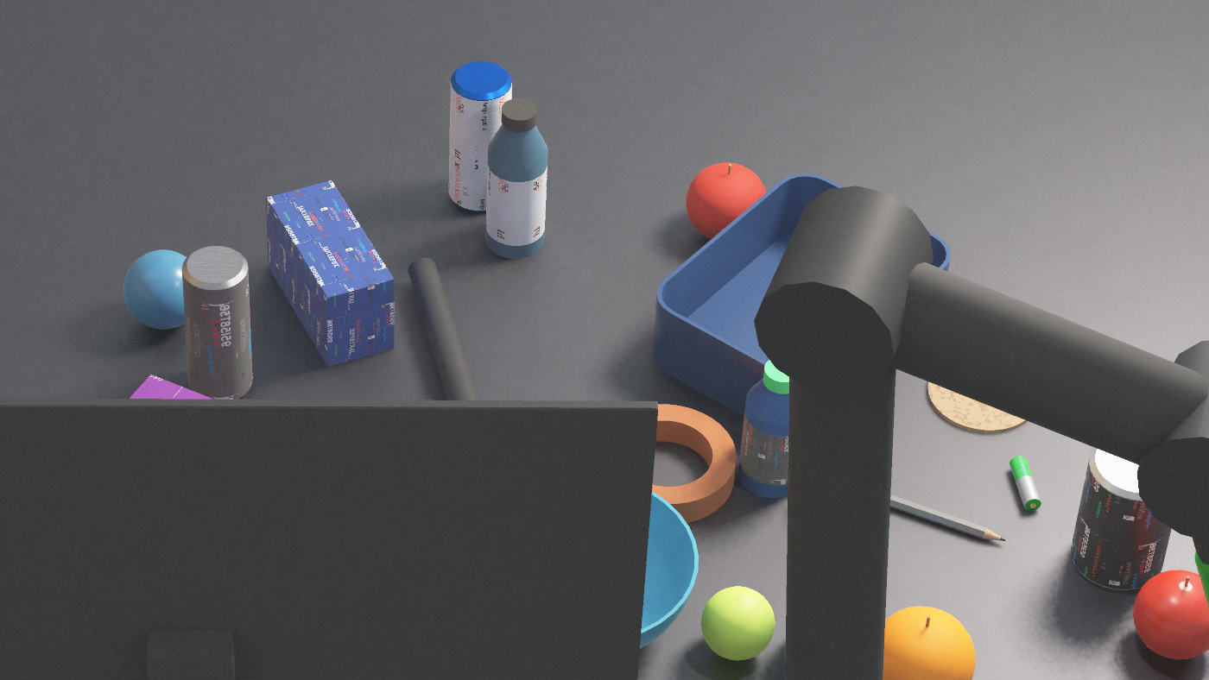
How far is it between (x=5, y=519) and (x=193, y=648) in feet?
0.511

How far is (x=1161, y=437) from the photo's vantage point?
6.279ft

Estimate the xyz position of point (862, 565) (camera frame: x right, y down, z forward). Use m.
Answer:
(0.158, 0.138, 2.018)

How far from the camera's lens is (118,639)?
85.71 inches

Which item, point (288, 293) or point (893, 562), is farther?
point (288, 293)

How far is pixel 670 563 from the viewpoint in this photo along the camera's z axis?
2572 millimetres

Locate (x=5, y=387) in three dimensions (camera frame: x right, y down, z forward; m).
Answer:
(-0.495, 0.040, 2.731)

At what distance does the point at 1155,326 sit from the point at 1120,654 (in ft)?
1.269

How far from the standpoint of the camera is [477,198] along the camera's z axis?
2904mm

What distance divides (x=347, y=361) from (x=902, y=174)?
55.5 cm

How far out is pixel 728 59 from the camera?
10.152 ft

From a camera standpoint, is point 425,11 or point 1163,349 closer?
point 1163,349

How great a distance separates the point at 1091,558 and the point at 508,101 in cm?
63.0

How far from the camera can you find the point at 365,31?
3.102m

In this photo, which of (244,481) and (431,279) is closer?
(244,481)

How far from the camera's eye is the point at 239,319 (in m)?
2.671

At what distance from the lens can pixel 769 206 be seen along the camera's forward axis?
2.860 meters
